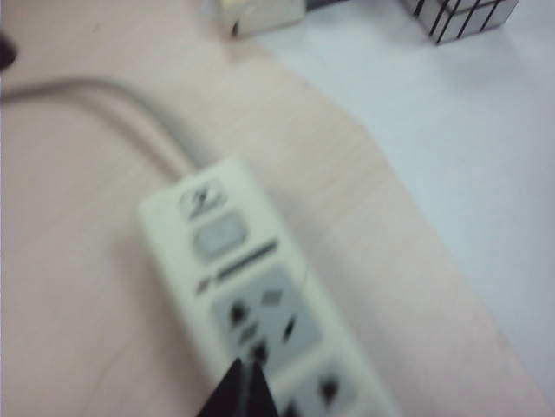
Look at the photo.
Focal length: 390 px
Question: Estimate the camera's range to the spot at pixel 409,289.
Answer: 20.1 centimetres

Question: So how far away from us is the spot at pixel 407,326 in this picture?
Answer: 19.3 centimetres

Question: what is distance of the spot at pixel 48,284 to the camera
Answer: 19.2 centimetres

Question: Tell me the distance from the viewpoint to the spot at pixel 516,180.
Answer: 23.3 centimetres

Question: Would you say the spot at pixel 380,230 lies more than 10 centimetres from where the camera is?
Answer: yep

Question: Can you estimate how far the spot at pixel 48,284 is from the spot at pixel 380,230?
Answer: 17.0 centimetres

